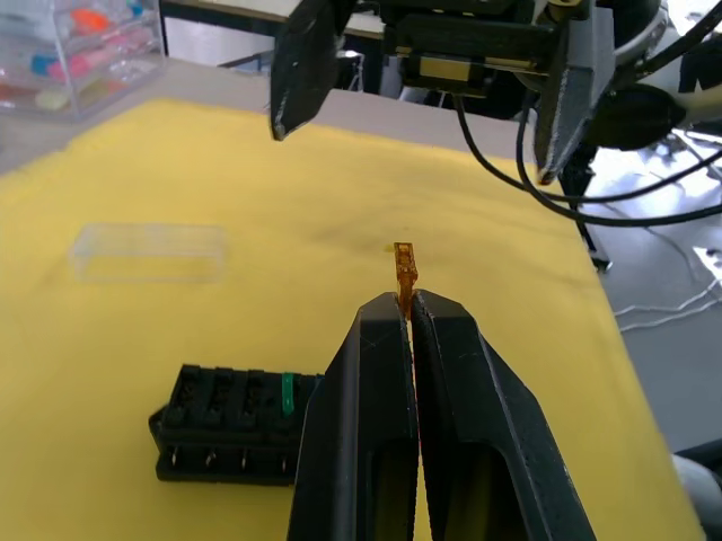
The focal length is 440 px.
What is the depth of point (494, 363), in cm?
7.0
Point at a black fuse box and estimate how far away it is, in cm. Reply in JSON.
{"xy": [229, 427], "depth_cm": 18.7}
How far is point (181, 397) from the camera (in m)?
0.20
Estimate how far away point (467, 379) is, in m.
0.07
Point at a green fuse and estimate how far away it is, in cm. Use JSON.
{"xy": [287, 378], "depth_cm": 20.4}
